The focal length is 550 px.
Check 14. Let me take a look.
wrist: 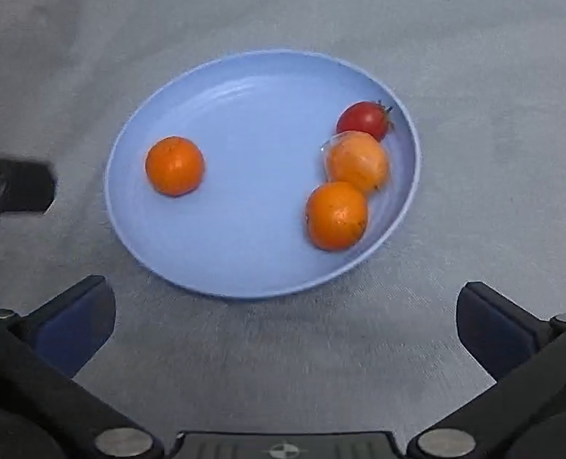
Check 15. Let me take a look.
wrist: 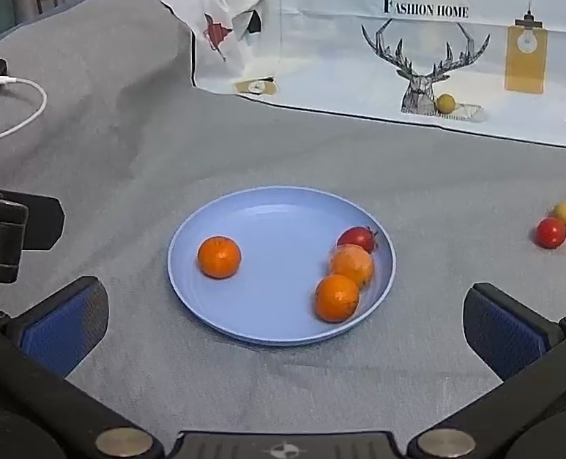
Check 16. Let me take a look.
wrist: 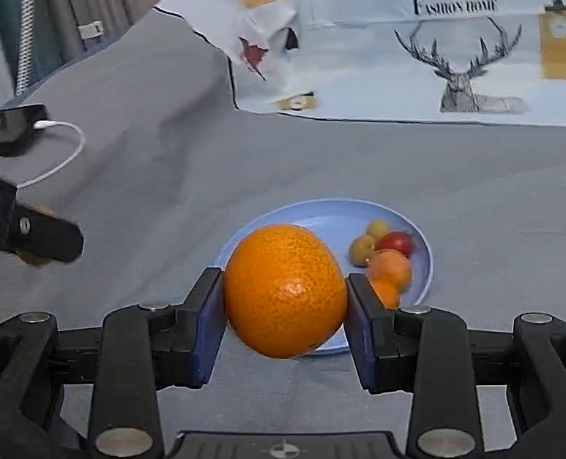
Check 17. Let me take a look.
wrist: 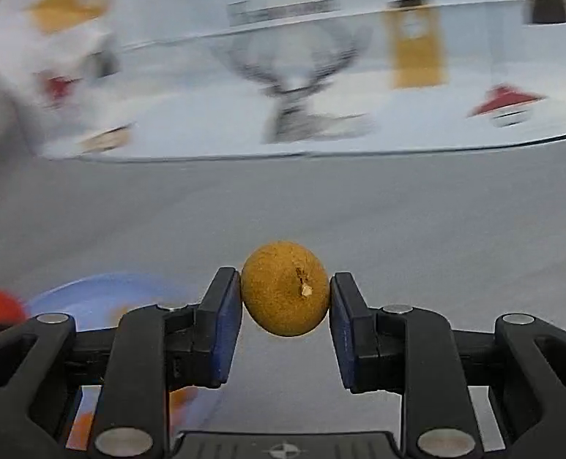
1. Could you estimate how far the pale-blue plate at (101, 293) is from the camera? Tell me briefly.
Close to 17.4 inches.
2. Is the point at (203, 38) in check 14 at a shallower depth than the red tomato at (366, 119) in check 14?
no
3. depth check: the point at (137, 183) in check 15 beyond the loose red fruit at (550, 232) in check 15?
yes
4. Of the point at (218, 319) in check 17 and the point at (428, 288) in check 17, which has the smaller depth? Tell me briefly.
Looks like the point at (218, 319) in check 17.
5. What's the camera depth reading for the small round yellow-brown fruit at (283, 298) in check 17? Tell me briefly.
About 4.9 inches from the camera.
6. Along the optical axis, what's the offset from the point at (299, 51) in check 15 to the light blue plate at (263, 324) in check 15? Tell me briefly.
Just about -15.1 inches.
